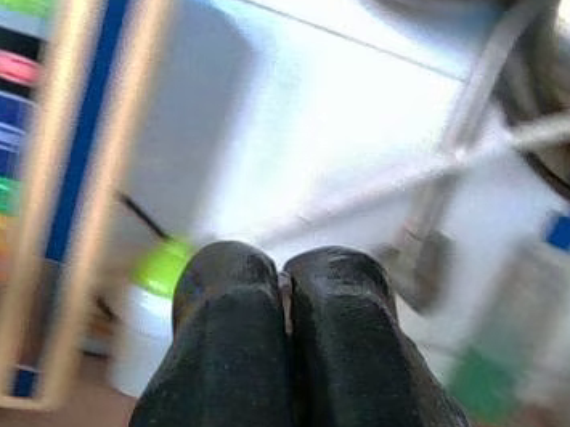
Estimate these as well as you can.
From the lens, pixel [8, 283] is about 32 centimeters away.
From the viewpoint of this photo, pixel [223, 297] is 8 centimeters away.
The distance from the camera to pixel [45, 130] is 30 centimeters.
